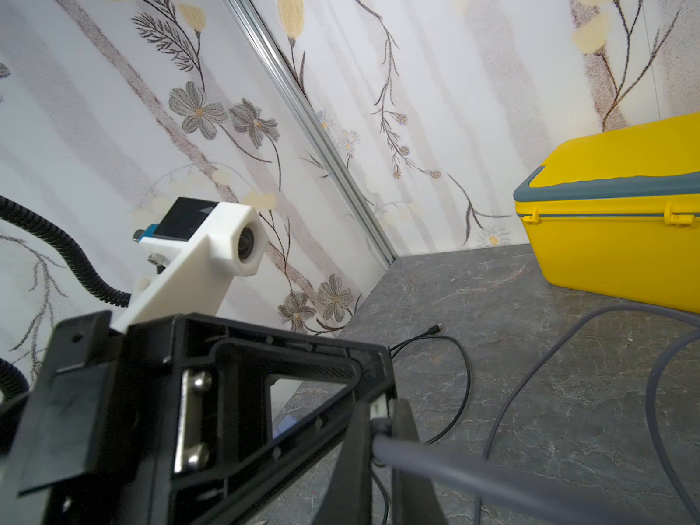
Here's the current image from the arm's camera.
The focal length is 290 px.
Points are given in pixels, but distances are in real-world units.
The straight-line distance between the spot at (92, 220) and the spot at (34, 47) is 247 mm.
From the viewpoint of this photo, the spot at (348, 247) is 808 mm away.
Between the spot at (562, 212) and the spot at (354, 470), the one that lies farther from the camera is the spot at (562, 212).
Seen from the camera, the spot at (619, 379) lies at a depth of 281 mm.
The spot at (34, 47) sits 481 mm from the camera.
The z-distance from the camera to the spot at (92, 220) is 510 mm.
